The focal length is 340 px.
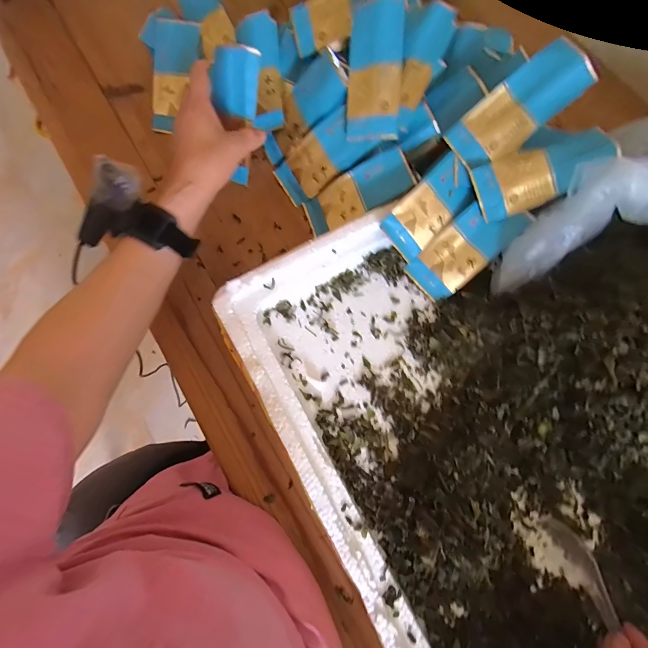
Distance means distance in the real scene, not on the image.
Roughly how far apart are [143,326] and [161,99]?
0.313m

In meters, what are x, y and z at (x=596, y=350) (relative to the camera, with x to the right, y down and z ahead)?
(0.224, 0.022, 0.281)

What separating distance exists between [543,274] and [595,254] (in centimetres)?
5.7

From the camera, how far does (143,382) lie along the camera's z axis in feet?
2.977

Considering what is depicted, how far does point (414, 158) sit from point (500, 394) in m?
0.277

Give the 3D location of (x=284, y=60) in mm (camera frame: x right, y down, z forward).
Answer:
(-49, -329, 426)

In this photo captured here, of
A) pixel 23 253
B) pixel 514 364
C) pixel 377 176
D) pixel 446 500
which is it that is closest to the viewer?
pixel 446 500

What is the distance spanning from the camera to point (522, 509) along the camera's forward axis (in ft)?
1.066

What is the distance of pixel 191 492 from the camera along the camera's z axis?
0.330 metres

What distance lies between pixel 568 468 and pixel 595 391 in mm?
99

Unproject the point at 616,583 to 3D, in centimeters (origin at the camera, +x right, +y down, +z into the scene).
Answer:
(27.2, 24.0, 31.7)

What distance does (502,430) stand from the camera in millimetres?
319

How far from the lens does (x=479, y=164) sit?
0.348 m

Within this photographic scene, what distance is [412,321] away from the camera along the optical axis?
372 mm

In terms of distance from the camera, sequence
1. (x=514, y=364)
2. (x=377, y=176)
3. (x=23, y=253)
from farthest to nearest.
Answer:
(x=23, y=253), (x=377, y=176), (x=514, y=364)

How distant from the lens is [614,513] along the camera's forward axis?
318 millimetres

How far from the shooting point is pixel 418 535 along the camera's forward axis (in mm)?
291

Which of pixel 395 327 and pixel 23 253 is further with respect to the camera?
pixel 23 253

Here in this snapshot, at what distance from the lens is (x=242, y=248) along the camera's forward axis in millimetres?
409

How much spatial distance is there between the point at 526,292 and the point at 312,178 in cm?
26.8

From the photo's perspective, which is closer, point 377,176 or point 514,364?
point 514,364

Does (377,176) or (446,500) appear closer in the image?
(446,500)

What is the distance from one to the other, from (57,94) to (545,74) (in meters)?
0.568
